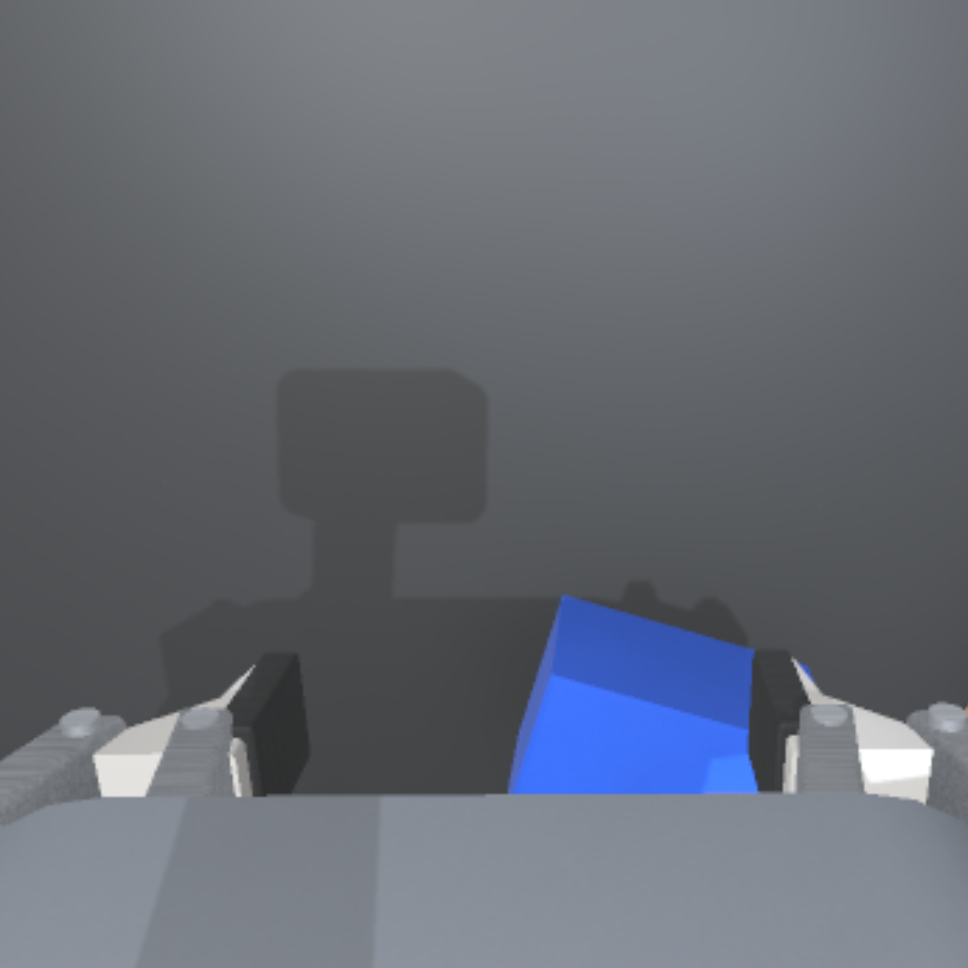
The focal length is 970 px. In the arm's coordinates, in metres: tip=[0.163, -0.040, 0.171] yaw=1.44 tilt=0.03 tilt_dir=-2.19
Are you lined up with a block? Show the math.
Block: pixel (635, 711)
Spot straight below the gripper: (566, 492)
Offset right in the picture ≈ 0.018 m
Offset up in the picture ≈ -0.036 m
Picture right, in the arm's axes = (cos(yaw), sin(yaw)) = (cos(1.44), sin(1.44)) = (0.130, 0.991)
Picture up, in the arm's axes = (-sin(yaw), cos(yaw)) = (-0.991, 0.130)
Move = offset right * picture right + offset up * picture up = 0.018 * (0.130, 0.991) + (-0.036) * (-0.991, 0.130) = (0.038, 0.013) m
Goal = tip + move = (0.163, -0.040) + (0.038, 0.013) = (0.201, -0.027) m
Length of the move = sqrt(0.038^2 + 0.013^2) = 0.040 m
Lined up (within 0.02 m)? 0.040 >= 0.02, so no
